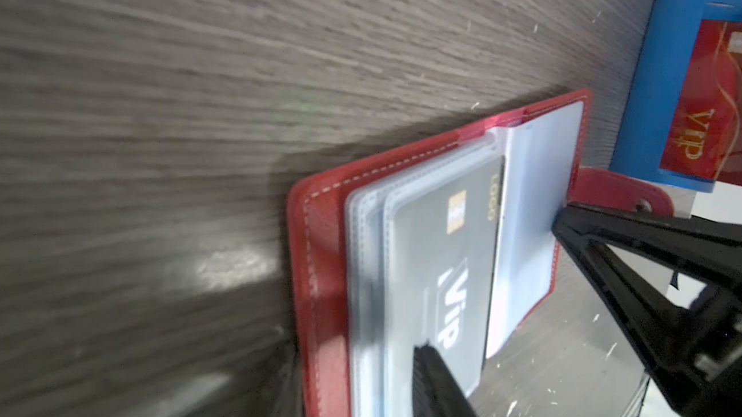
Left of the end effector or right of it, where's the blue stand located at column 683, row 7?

right

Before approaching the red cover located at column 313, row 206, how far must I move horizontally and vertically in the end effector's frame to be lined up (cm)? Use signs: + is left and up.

0.6, 4.2

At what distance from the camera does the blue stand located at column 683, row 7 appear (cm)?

21.5

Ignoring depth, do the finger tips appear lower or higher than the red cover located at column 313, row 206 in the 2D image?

lower

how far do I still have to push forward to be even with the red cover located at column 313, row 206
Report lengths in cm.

0.7

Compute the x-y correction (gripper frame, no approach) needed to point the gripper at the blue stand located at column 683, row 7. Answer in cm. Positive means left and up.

-19.1, 6.2

